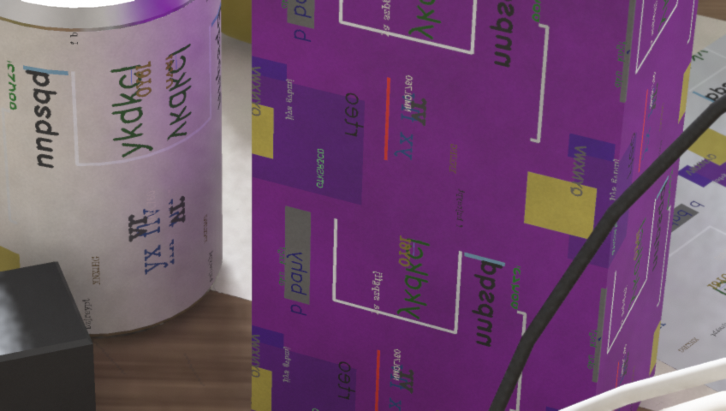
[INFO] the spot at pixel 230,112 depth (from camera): 84.3 centimeters
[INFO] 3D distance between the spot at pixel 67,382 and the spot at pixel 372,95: 12.0 centimeters
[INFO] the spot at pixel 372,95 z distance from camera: 64.2 centimeters
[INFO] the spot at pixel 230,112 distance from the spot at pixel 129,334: 11.8 centimeters
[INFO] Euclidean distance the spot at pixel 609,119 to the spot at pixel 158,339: 18.3 centimeters
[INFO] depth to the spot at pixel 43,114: 69.9 centimeters
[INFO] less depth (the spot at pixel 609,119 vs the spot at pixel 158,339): The spot at pixel 609,119
